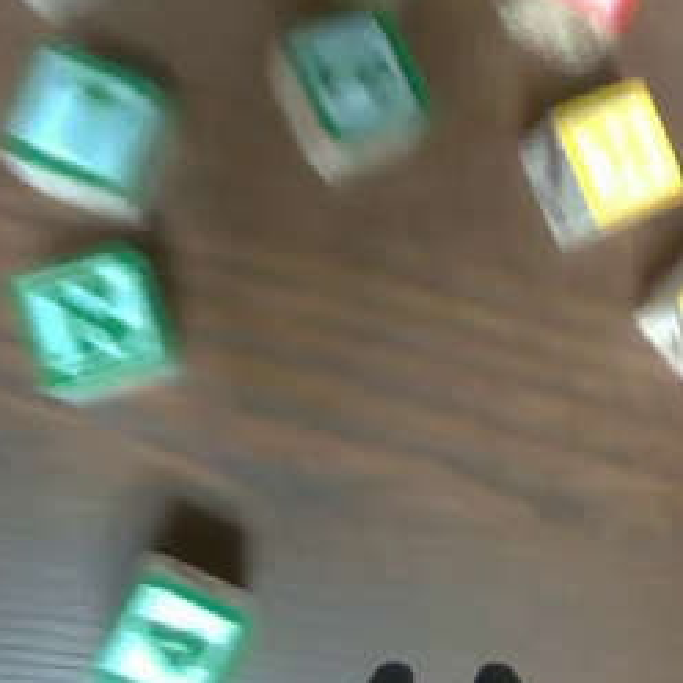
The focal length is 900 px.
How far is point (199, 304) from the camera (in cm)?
24.8
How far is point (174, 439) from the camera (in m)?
0.246
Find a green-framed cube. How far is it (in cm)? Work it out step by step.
Pixel: (89, 301)
Edges: (27, 346), (164, 303)
Size in pixels = √((164 − 27)² + (346 − 303)²) = 144 px
Actual size ≈ 3.3 cm
Depth = focal length × actual size / size in pixels = 900 × 3.3 / 144 = 20.6 cm
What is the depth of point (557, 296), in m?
0.274
